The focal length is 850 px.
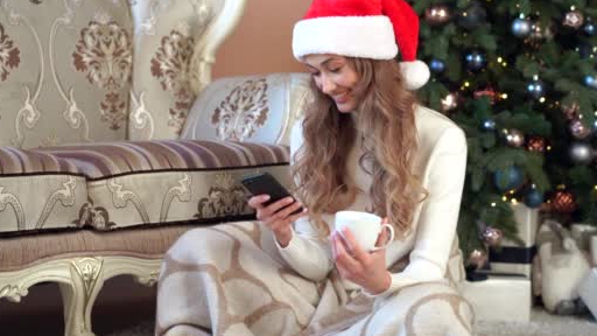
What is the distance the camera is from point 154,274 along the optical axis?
183cm

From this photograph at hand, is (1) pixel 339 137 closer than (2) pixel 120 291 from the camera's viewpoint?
Yes

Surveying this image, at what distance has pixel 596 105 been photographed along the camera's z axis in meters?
2.33

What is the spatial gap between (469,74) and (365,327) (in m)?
1.42

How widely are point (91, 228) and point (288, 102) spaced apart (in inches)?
23.1

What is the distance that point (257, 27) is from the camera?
318 centimetres

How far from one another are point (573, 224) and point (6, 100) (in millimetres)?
1635

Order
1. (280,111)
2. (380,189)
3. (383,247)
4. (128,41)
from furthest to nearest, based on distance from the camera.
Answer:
(128,41), (280,111), (380,189), (383,247)

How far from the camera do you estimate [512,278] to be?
91.0 inches

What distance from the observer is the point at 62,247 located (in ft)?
5.46

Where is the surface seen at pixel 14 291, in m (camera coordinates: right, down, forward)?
(-0.54, 0.23, 1.63)

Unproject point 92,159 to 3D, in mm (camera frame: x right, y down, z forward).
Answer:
(-417, -18, 1735)

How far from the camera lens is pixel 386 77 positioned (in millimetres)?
1454

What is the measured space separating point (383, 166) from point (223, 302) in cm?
35

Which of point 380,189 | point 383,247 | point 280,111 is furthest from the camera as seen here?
point 280,111

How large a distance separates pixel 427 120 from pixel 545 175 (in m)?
0.91

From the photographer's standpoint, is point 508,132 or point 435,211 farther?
point 508,132

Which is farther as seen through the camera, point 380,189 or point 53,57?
point 53,57

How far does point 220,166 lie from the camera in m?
1.86

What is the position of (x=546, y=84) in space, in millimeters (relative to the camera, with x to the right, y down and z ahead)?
(698, -235, 2377)

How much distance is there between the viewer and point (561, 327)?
7.19 ft

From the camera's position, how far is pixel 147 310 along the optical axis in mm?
2387

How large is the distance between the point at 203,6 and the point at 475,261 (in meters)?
1.08
